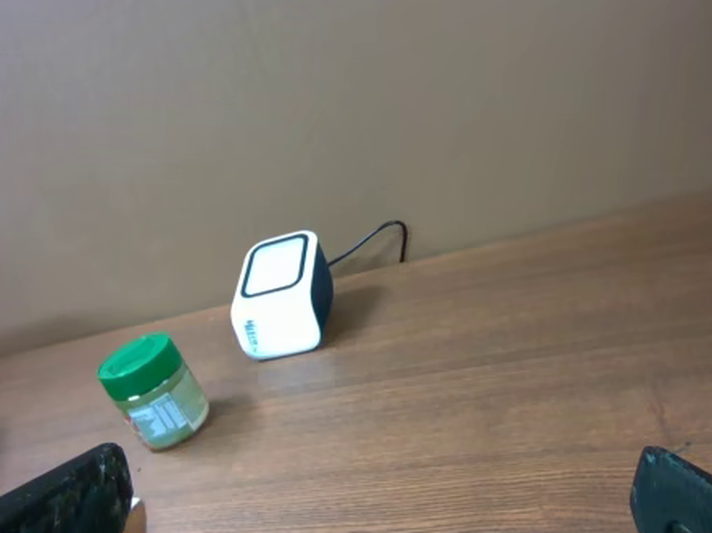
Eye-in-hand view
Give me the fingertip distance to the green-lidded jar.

38.7 cm

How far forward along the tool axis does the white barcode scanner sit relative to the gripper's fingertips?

40.0 cm

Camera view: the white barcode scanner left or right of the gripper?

left

